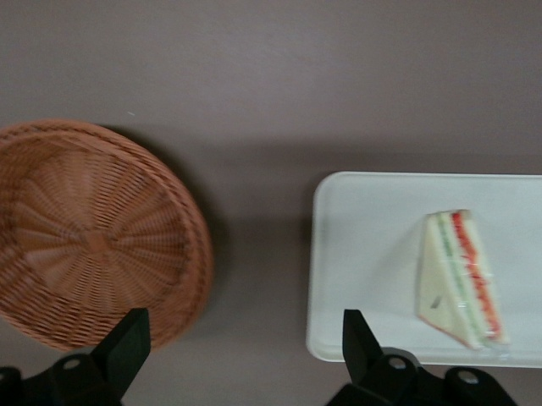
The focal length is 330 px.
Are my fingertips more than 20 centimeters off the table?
yes

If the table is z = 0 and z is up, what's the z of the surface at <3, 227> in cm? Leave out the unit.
2

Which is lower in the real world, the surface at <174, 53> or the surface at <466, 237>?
surface at <174, 53>

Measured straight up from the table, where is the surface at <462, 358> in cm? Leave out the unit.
0

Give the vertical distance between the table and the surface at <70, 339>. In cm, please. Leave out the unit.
4

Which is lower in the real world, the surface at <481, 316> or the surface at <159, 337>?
surface at <159, 337>

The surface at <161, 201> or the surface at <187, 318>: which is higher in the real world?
surface at <187, 318>

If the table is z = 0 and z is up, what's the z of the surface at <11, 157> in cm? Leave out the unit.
4

